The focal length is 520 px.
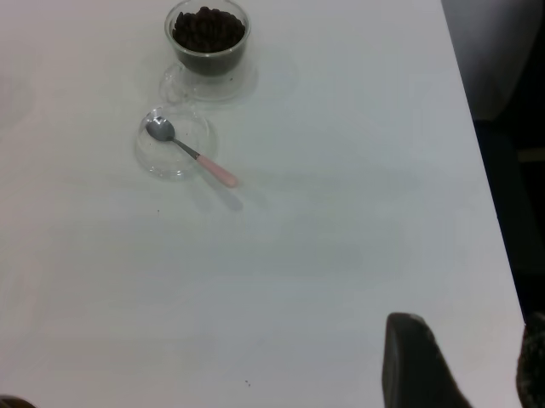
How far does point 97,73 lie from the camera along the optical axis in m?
0.594

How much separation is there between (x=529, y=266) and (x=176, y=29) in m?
0.622

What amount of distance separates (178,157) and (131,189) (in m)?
0.059

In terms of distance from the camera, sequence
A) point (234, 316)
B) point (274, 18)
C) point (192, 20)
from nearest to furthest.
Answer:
point (234, 316) → point (192, 20) → point (274, 18)

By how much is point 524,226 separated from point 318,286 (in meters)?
0.511

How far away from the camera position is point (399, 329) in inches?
4.44

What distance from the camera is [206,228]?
19.85 inches

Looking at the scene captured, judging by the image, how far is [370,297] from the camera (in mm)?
475

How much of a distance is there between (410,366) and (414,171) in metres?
0.468

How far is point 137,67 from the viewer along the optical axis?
60.1cm

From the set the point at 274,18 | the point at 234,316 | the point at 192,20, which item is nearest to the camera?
the point at 234,316

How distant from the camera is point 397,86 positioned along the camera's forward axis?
599mm

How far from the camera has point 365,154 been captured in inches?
21.74

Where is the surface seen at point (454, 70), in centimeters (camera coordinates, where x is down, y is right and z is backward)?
(-16.2, 21.8, -61.2)

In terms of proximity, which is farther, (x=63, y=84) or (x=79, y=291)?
(x=63, y=84)

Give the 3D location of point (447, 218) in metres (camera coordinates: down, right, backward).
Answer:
(0.009, 0.178, -0.518)

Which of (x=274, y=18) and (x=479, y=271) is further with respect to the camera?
(x=274, y=18)

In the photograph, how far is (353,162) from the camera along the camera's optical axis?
54.6 centimetres

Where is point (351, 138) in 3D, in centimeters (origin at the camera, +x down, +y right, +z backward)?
(-7.6, 9.0, -56.1)

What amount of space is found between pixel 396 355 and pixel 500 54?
101.9 cm

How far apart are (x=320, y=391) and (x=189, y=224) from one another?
19.6 cm

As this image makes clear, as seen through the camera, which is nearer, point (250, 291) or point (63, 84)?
point (250, 291)

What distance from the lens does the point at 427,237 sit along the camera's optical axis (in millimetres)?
507
